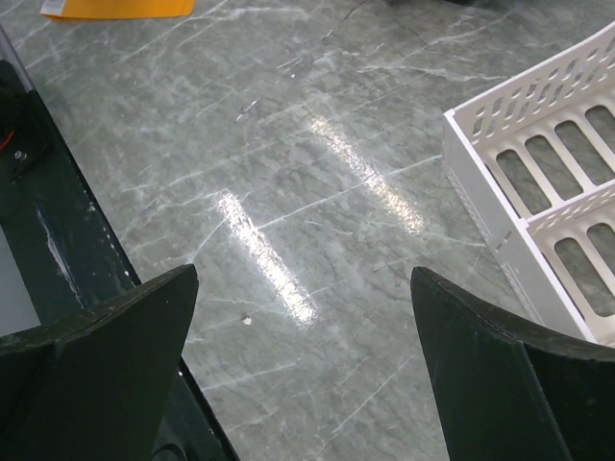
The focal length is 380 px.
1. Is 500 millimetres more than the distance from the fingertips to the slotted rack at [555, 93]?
Yes.
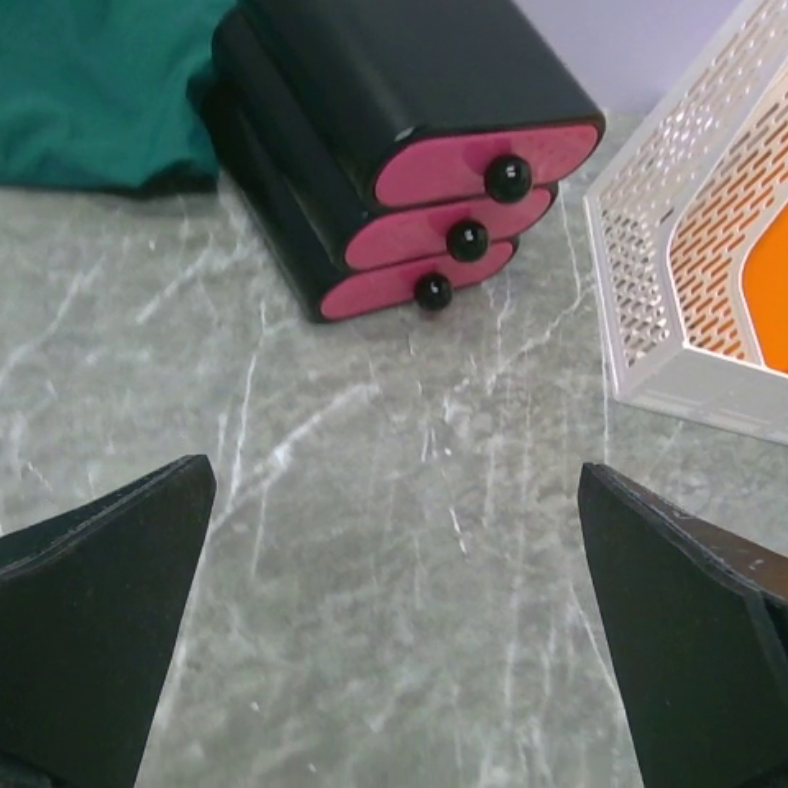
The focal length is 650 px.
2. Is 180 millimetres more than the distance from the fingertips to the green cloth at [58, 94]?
No.
